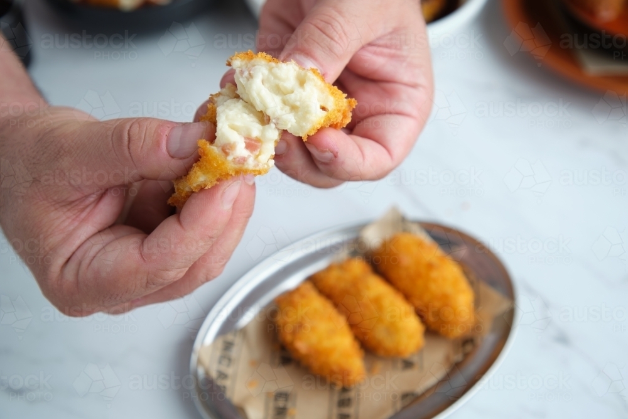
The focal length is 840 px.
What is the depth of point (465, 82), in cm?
54.6
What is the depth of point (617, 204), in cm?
48.8
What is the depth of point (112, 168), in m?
0.328
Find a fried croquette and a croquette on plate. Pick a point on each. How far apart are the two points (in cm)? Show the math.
Fried croquette: at (260, 119), depth ≈ 32.8 cm
Croquette on plate: at (371, 308), depth ≈ 44.1 cm
Offset across the image ≈ 10.1 cm
Depth offset = 44.1 − 32.8 = 11.3 cm
Distance = √(offset across the image² + depth offset²) = √(10.1² + 11.3²) = 15.2 cm
